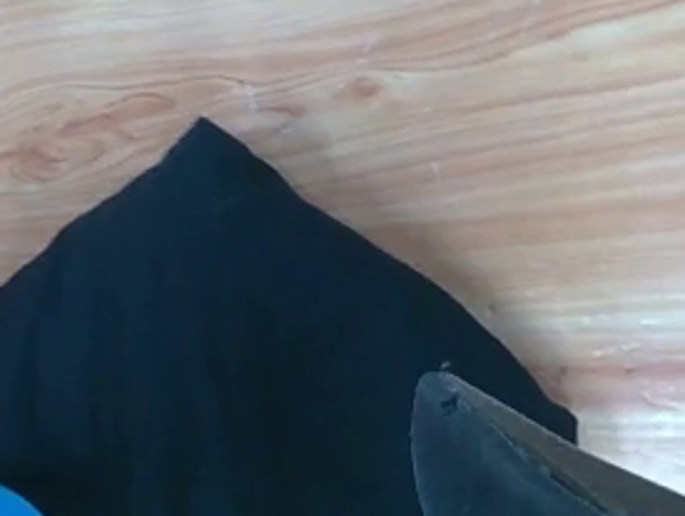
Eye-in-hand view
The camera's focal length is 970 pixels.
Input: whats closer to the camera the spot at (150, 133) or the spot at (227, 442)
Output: the spot at (227, 442)
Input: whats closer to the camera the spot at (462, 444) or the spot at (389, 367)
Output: the spot at (462, 444)
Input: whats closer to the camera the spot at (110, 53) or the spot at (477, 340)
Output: the spot at (477, 340)
